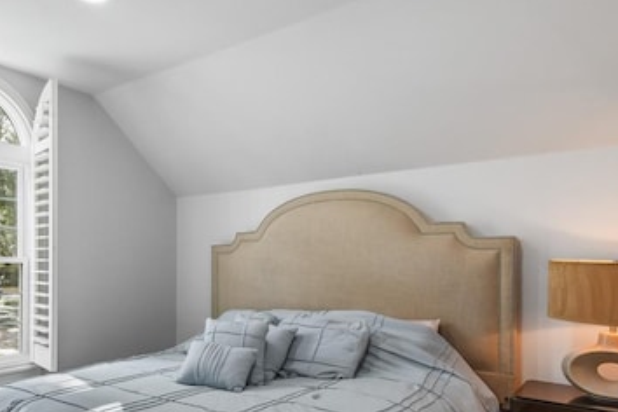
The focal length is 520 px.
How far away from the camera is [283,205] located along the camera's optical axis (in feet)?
13.7

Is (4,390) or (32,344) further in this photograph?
(32,344)

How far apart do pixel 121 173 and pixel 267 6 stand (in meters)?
2.15

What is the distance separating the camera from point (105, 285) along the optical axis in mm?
4108

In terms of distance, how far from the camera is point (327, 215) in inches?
156

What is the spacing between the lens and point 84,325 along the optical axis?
12.7ft

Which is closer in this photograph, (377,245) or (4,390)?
(4,390)

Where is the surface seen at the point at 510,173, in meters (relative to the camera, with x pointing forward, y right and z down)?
(3.56, 1.21, -0.18)

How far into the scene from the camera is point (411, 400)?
8.15 feet

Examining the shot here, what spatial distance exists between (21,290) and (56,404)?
5.98ft

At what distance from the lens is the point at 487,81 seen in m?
3.26

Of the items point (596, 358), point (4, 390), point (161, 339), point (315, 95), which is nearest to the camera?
point (4, 390)

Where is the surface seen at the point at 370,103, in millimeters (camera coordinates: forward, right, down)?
(3574, 368, -643)

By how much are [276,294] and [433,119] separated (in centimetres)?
166

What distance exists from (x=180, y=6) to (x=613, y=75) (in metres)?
2.24

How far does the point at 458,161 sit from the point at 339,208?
83 cm

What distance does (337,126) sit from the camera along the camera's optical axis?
3781mm

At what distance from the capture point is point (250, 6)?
2900 mm

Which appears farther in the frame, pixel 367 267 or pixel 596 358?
pixel 367 267

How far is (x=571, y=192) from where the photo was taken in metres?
3.37

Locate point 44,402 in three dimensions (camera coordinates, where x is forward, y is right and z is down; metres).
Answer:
(2.09, -1.16, 0.87)

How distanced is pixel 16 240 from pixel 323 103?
2423 mm

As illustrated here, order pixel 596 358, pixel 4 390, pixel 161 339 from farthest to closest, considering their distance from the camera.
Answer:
pixel 161 339, pixel 596 358, pixel 4 390
